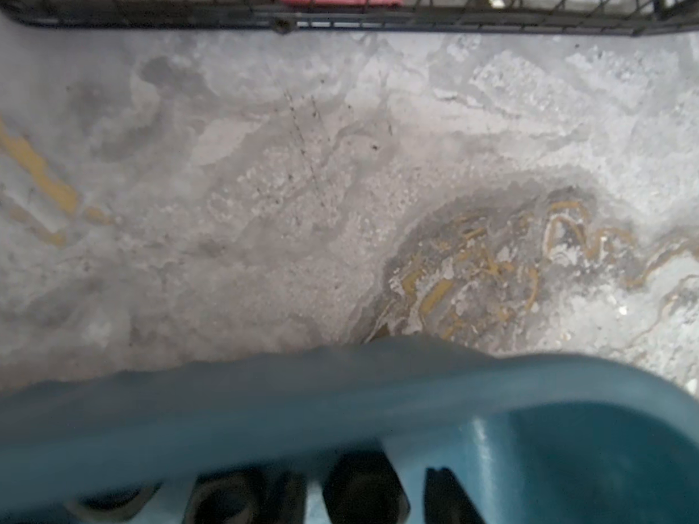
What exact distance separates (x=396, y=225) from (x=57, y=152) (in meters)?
0.084

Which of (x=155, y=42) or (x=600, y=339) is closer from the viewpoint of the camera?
(x=155, y=42)

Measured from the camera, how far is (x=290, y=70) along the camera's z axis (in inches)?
3.95

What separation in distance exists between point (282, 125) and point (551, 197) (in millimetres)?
85

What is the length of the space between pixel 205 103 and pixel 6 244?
2.14 inches

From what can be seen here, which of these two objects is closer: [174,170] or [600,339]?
[174,170]

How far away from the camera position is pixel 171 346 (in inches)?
3.91

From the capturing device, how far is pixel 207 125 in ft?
0.320

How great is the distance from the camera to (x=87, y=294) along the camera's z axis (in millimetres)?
95

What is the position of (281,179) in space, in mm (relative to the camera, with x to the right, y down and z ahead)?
(-18, -20, 102)

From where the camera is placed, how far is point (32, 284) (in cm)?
9.2

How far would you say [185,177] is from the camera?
0.319 feet

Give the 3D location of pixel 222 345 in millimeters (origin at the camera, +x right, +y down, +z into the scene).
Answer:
(-33, 21, 102)

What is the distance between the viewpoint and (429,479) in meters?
0.084

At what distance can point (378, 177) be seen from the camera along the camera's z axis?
107 mm

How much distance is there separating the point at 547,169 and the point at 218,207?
9.9cm

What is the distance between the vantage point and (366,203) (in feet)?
0.351

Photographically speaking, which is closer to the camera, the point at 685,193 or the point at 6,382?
the point at 6,382

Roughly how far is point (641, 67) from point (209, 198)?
0.466ft

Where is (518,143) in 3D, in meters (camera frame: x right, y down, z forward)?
(0.052, -0.034, 0.116)
